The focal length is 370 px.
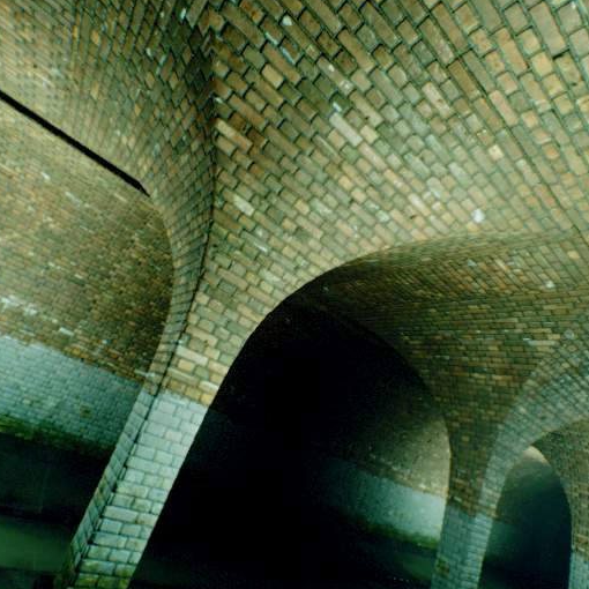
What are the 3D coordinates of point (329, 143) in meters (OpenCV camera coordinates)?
(0.26, -1.13, 2.92)

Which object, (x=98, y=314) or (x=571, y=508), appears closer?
(x=98, y=314)

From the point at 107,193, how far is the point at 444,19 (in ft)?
16.6

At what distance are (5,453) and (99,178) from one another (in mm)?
4823

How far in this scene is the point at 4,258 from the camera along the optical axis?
6.26m

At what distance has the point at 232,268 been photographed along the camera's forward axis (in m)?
3.18

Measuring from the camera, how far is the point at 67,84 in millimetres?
3965

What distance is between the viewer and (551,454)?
8.59 m

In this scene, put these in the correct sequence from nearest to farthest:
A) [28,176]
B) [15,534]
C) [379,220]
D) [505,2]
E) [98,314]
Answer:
[505,2]
[379,220]
[15,534]
[28,176]
[98,314]

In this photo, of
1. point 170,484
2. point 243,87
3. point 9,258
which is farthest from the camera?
point 9,258

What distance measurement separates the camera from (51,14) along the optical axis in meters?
3.24

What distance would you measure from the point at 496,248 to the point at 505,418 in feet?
9.41

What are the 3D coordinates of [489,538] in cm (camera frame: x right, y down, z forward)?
(767, 968, 1415)

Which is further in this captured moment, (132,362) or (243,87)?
(132,362)

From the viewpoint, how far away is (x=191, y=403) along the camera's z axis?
3019 mm

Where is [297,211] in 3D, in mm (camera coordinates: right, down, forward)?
(19, -684, 3188)

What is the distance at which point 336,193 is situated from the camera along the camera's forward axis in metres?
3.16

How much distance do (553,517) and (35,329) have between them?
20.9 metres

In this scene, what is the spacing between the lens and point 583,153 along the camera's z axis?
2.60 meters

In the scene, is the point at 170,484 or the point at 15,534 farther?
the point at 15,534

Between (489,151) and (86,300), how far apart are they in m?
6.85

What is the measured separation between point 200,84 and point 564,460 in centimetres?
1034

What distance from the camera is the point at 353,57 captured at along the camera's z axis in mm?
2530
